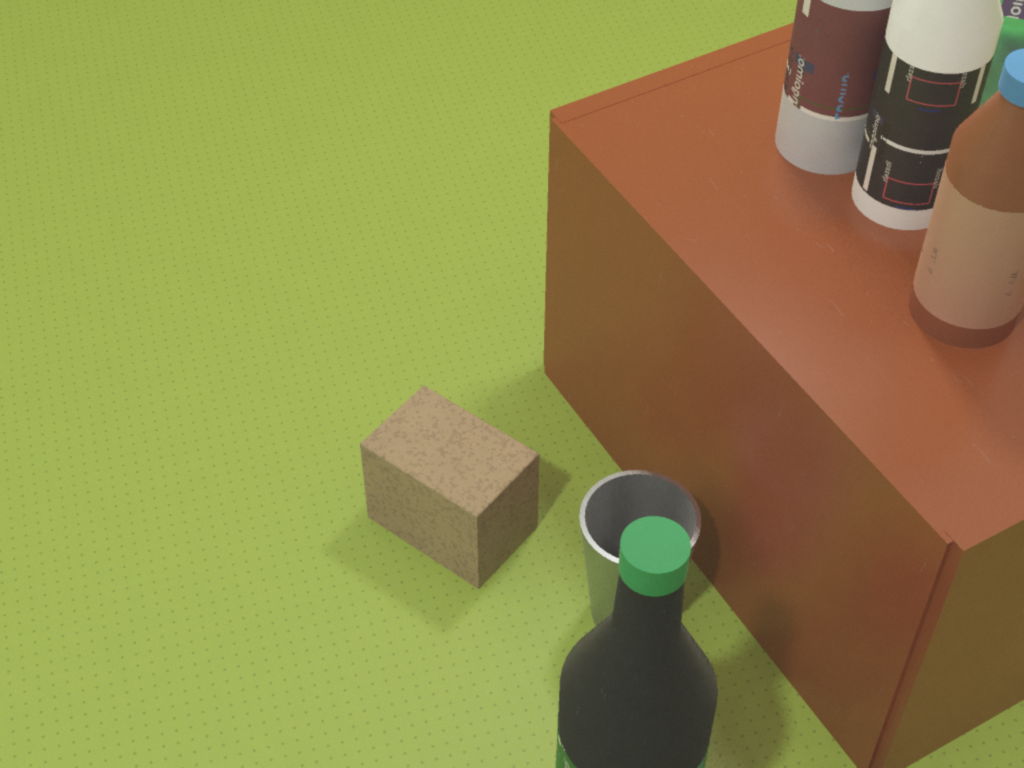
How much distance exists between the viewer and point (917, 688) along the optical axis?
838 millimetres

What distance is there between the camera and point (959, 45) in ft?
2.616

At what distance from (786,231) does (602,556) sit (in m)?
0.216

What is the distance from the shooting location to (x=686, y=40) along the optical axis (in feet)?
4.611

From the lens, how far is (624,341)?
987mm

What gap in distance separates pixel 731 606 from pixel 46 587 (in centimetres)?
44.3

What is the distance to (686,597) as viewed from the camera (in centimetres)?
100.2

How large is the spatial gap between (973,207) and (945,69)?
8.8cm

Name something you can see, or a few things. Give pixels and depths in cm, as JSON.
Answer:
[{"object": "box", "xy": [451, 485], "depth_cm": 96.3}]

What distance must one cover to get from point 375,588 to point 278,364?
21.4cm

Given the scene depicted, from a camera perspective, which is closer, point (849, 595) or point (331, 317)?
point (849, 595)

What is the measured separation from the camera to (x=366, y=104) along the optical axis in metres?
1.343

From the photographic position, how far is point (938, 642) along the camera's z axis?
2.648ft

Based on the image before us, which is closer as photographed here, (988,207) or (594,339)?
(988,207)

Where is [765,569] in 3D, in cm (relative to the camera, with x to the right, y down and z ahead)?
(15.2, 11.1, 93.1)

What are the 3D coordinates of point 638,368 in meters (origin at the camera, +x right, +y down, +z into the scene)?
(0.080, -0.010, 0.984)

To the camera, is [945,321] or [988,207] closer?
[988,207]

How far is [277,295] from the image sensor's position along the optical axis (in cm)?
118.6
